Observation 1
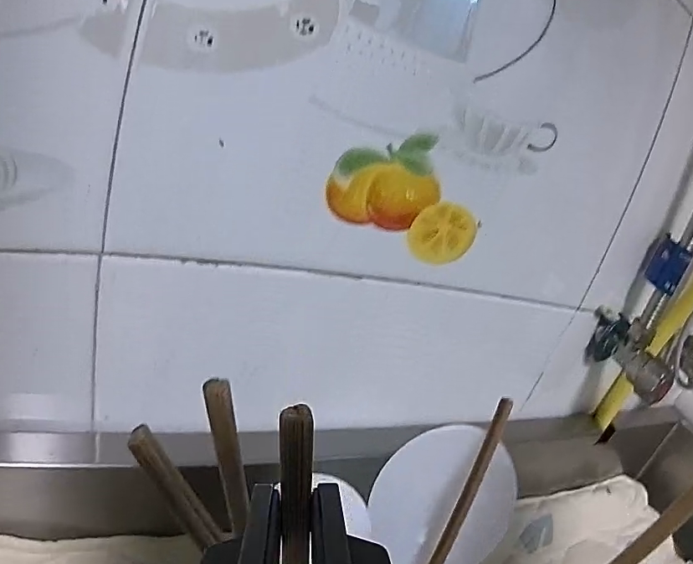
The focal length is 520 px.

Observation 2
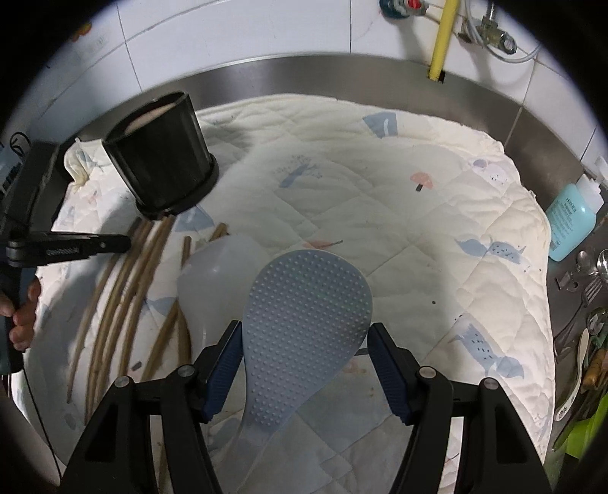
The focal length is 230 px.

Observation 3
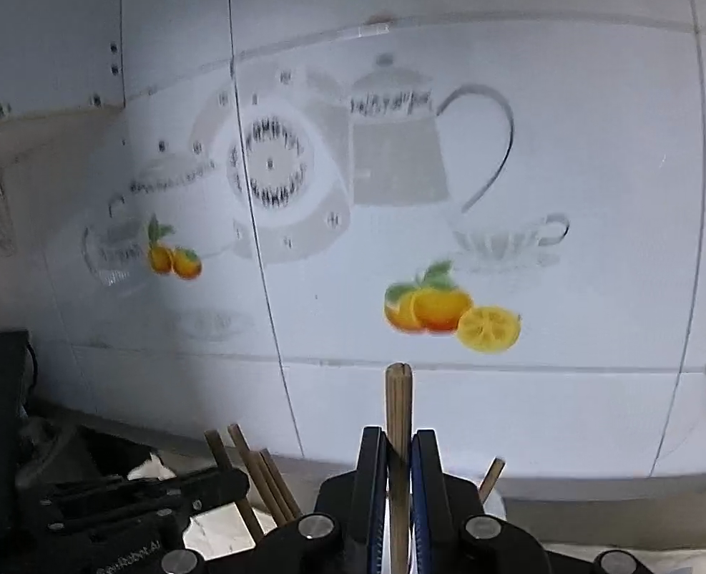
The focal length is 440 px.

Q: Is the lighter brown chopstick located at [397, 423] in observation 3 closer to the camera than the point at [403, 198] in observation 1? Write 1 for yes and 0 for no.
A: 1
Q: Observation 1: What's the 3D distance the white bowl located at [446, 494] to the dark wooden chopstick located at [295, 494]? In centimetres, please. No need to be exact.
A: approx. 14 centimetres
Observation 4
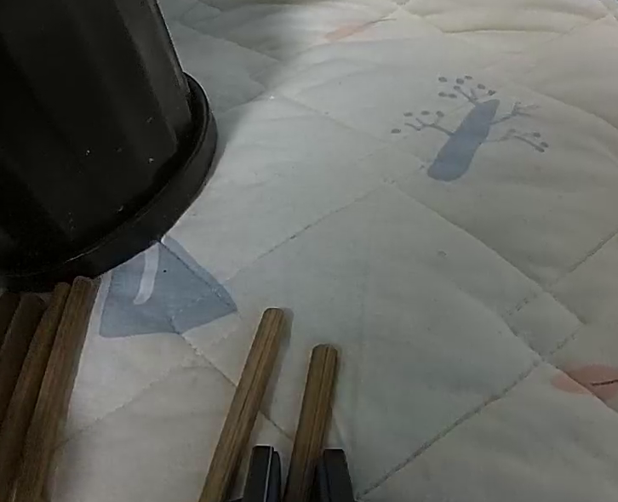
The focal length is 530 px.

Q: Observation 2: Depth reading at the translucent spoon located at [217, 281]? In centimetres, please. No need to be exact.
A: approx. 18 centimetres
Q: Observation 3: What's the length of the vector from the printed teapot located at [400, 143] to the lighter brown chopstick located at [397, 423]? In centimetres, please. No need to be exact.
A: approx. 21 centimetres
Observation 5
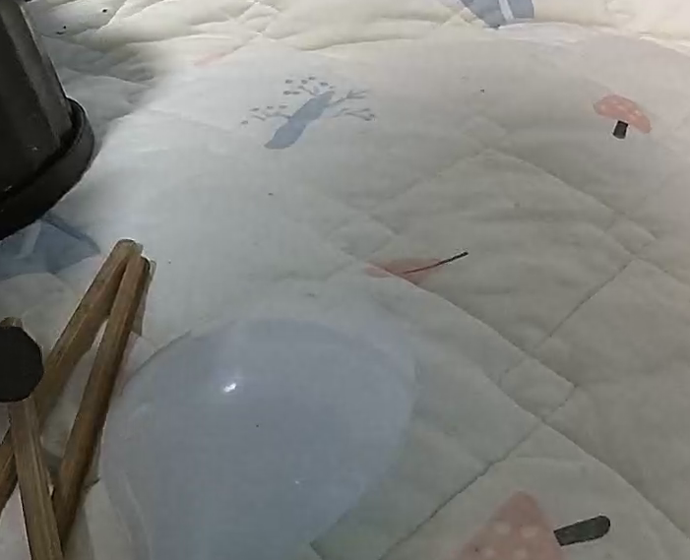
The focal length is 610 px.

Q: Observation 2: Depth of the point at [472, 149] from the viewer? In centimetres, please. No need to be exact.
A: approx. 24 centimetres
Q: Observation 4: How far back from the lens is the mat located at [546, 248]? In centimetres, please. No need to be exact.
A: approx. 15 centimetres
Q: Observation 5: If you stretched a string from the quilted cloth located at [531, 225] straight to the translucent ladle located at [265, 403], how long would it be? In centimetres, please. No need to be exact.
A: approx. 11 centimetres
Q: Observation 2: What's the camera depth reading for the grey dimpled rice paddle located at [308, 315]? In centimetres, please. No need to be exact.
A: approx. 12 centimetres
